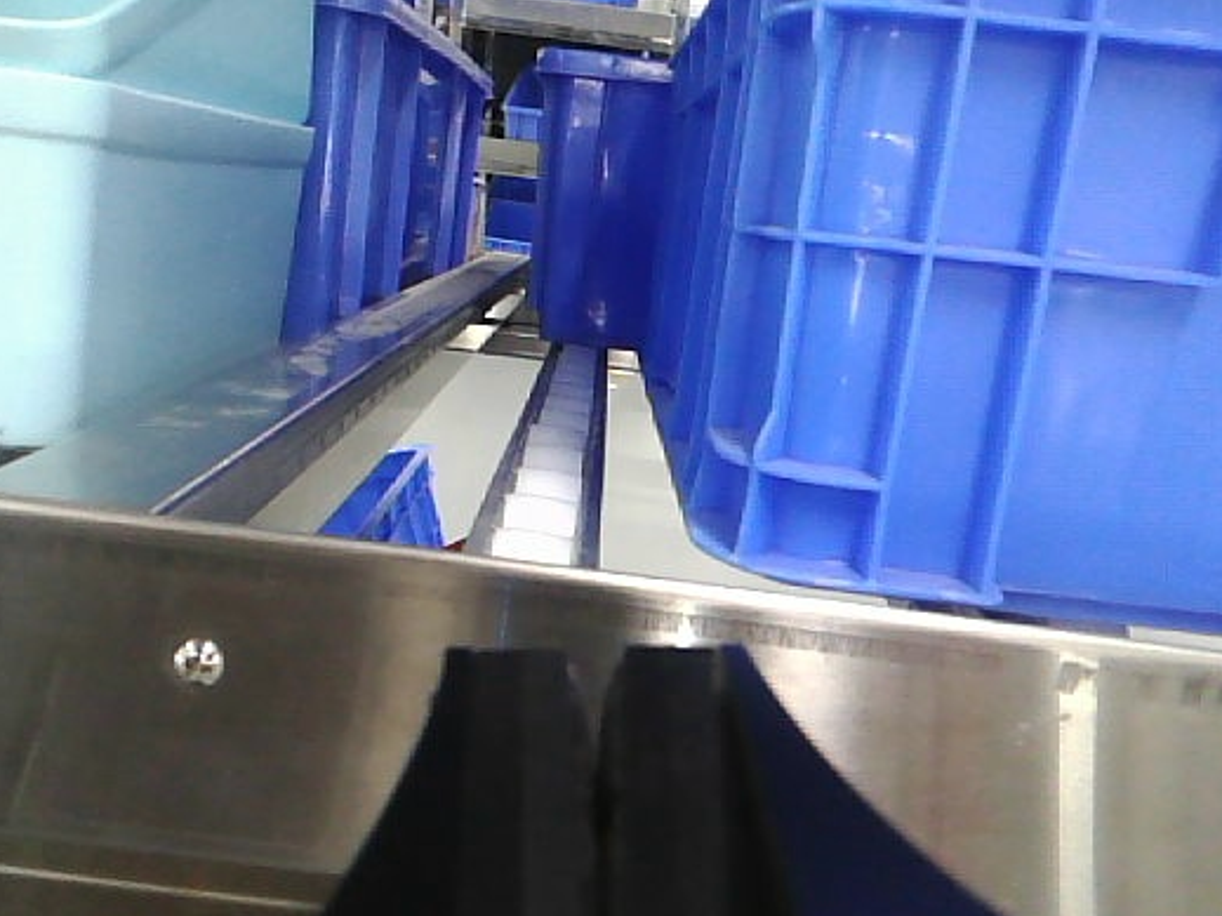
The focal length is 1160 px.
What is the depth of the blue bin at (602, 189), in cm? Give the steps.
Actual size ~ 17.1 cm
Endpoints: (600, 344), (604, 55)
Apparent size = sqrt((604 - 600)**2 + (344 - 55)**2) = 289 px
Depth = focal length * actual size / apparent size = 1160 * 17.1 / 289 = 68.6 cm
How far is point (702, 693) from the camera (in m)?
0.100
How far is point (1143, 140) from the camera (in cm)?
26.2
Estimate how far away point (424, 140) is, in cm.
74.2
